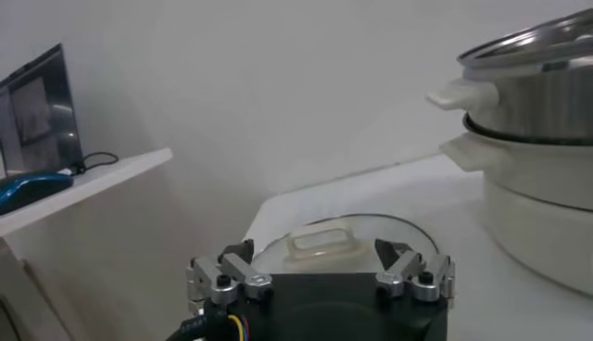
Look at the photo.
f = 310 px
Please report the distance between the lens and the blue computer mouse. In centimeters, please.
36.3 centimeters
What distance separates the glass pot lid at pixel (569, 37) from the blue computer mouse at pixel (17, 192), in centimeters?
70.4 centimeters
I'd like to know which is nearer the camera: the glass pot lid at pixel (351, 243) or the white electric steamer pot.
the white electric steamer pot
